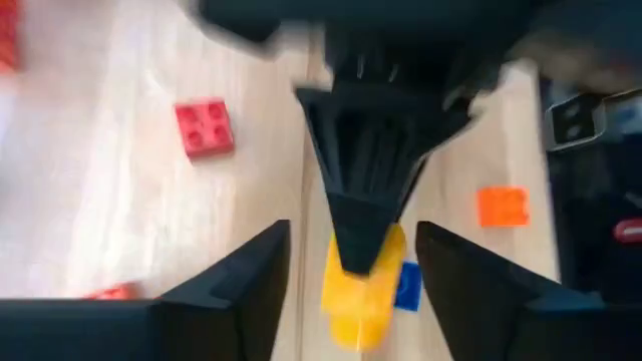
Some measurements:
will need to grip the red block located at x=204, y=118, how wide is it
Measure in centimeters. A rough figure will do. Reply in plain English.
A gripper closing on the red block located at x=204, y=118 needs an opening of about 3 cm.

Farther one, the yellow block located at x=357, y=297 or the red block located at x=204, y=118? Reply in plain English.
When the yellow block located at x=357, y=297 and the red block located at x=204, y=118 are compared by camera distance, the farther is the red block.

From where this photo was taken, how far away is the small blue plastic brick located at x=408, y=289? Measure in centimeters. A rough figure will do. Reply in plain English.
In camera coordinates, the small blue plastic brick located at x=408, y=289 has a depth of 22 cm.

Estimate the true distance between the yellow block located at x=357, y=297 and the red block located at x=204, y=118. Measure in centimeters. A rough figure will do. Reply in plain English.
Straight-line distance, the yellow block located at x=357, y=297 to the red block located at x=204, y=118: 15 cm.

